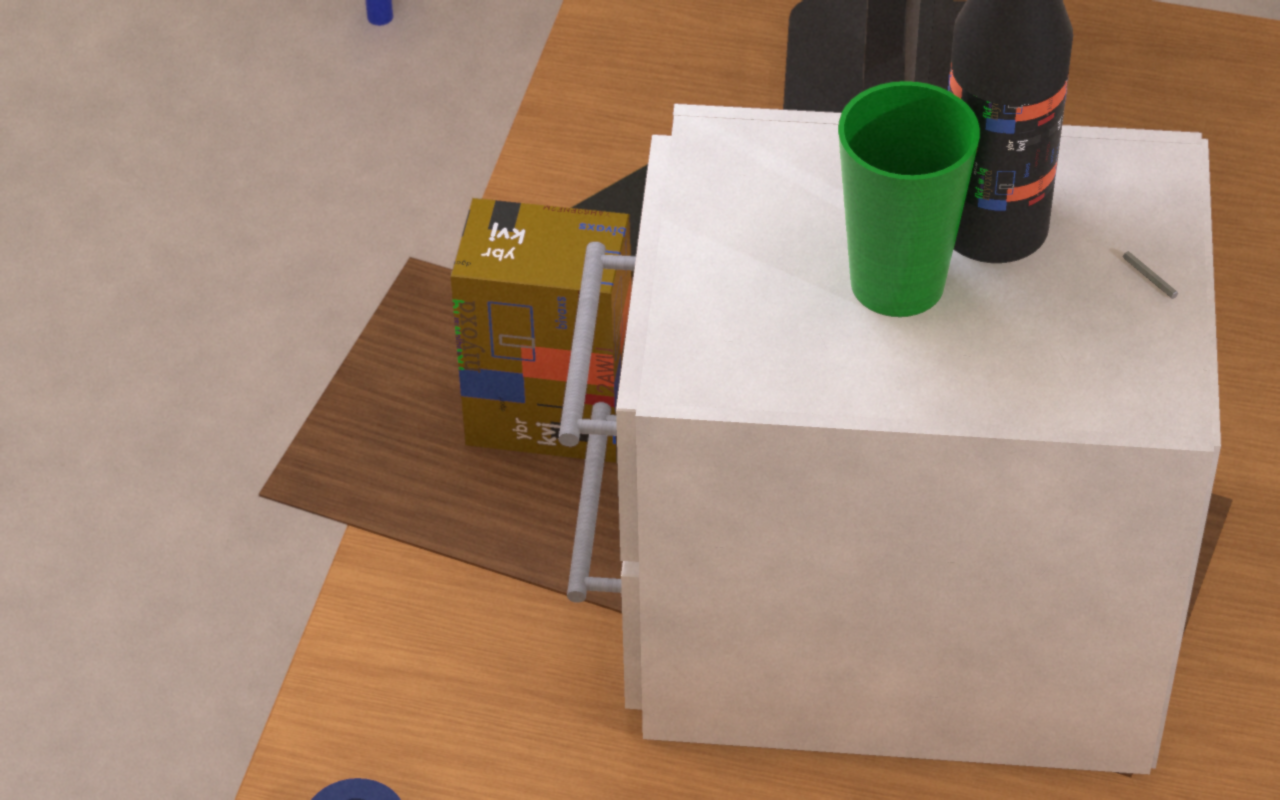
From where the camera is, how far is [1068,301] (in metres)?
1.590

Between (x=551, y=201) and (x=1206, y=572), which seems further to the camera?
(x=551, y=201)

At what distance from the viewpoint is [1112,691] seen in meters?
1.680

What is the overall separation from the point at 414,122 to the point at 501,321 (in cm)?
132.6

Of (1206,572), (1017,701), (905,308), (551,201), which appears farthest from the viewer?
(551,201)

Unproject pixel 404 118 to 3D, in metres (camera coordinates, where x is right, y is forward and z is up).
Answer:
(-0.242, 3.113, 0.290)

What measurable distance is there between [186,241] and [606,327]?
4.197 ft

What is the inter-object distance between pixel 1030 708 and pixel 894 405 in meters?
0.247

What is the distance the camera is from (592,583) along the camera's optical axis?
173.6cm

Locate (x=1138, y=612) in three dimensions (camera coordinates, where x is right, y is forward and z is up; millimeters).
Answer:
(268, 1625, -114)

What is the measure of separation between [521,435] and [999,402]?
43.1cm

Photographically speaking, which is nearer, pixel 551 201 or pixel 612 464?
pixel 612 464

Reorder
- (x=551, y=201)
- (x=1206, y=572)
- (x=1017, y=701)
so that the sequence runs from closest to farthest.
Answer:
1. (x=1017, y=701)
2. (x=1206, y=572)
3. (x=551, y=201)

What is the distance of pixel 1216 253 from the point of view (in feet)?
6.601

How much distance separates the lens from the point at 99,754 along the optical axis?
8.519 feet

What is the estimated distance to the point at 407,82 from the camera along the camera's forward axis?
10.329ft

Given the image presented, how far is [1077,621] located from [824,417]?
20.5cm

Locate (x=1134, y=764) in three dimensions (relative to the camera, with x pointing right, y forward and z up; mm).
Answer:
(283, 1731, -209)

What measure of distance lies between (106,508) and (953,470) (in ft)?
4.558

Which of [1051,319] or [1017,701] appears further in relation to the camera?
[1017,701]

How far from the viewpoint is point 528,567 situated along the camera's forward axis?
1.842 meters

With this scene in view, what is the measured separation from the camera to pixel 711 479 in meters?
1.574

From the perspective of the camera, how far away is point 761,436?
1.545 meters
